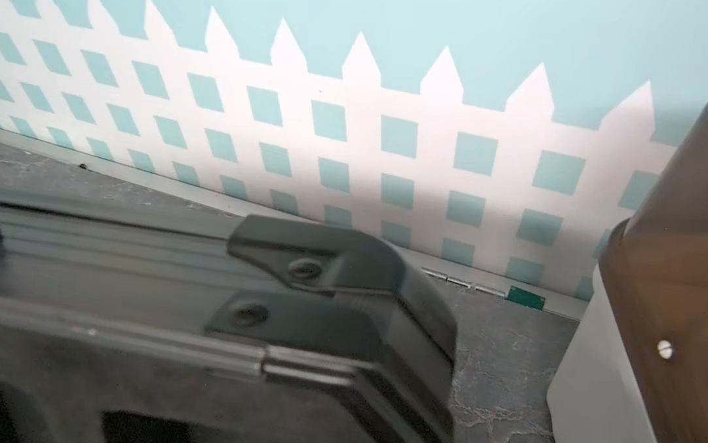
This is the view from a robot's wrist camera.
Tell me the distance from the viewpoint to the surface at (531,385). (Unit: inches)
about 11.6 in
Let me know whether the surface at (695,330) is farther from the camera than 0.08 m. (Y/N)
Y
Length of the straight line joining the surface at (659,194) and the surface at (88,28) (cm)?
about 45.4 cm
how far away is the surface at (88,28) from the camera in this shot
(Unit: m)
about 0.419 m
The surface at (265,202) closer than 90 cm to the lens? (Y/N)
Y
